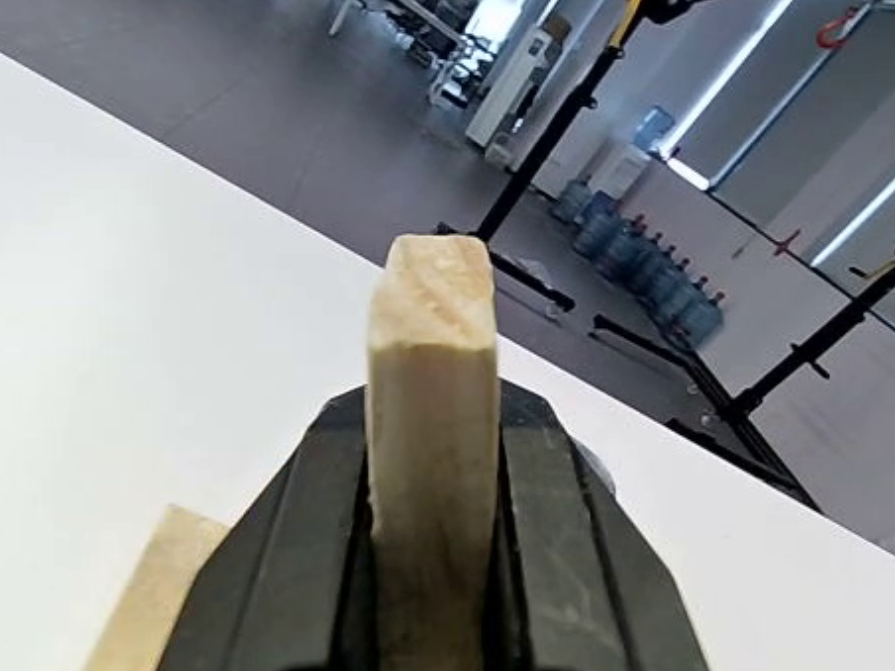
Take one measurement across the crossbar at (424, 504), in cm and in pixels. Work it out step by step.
True span ~ 1.3 cm
Opposite edges: (371, 504), (494, 504)
Span in the image = 494 - 371 = 123 px
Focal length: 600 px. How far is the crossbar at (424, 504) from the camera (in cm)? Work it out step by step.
Distance from the camera = focal length * true span / span in the image = 600 * 1.3 / 123 = 6.3 cm
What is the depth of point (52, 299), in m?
0.251
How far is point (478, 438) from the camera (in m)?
0.061
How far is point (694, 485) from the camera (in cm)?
49.0
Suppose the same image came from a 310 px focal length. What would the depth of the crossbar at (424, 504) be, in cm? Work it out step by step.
Distance from the camera = focal length * true span / span in the image = 310 * 1.3 / 123 = 3.3 cm
